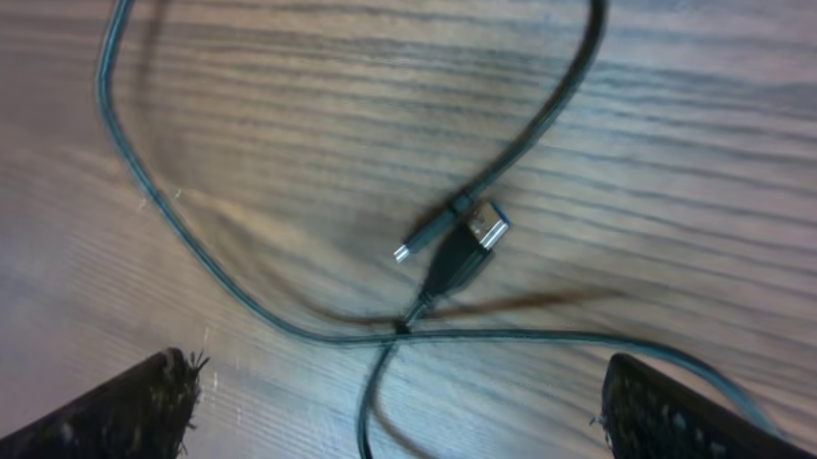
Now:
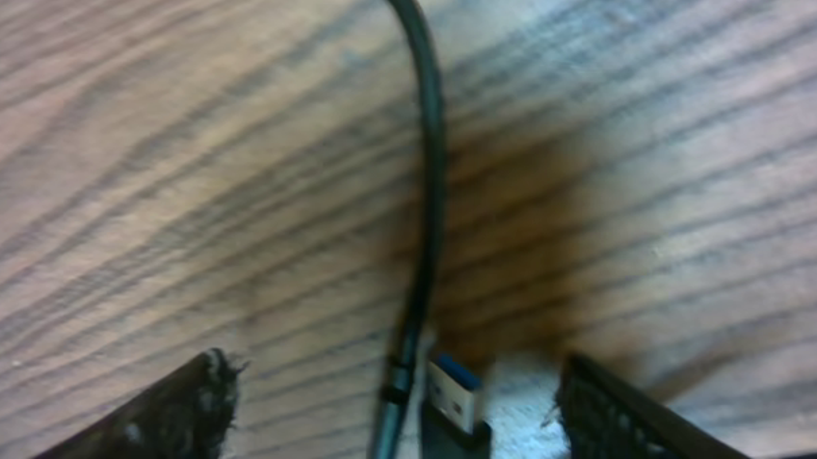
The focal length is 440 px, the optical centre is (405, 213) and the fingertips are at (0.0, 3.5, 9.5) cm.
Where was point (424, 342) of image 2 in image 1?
[484, 193]
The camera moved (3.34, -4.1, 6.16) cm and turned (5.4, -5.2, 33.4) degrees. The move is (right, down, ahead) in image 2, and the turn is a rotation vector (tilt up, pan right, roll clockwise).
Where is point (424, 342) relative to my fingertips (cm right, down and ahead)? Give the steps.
Match in image 1: (484, 193)
Lens distortion: small
With the camera's turn undone = (484, 193) rotated by (-5.4, 5.2, -33.4) degrees = (511, 180)
Disparity in y = 180 - 342 = -162 px
Pixels from centre = 180 - 213 = -33 px
Depth = (focal length × move down - pixels from centre × move ahead) / disparity = (440 × (-4.1) - (-33) × 6.16) / (-162) = (-1804 - (-203.28)) / (-162) = -1600.72 / (-162) = 9.9 cm
Right of the camera = (x - centre x) × depth / focal length = (424 - 405) × 9.9 / 440 = 0.4 cm
Down from the camera = (y - centre y) × depth / focal length = (342 - 213) × 9.9 / 440 = 2.9 cm
From the fingertips = (right, down, depth) - fingertips = (0.4, 2.9, 9.9) - (0.0, 3.5, 9.5) = (0.4, -0.6, 0.4) cm
Between the fingers? maybe
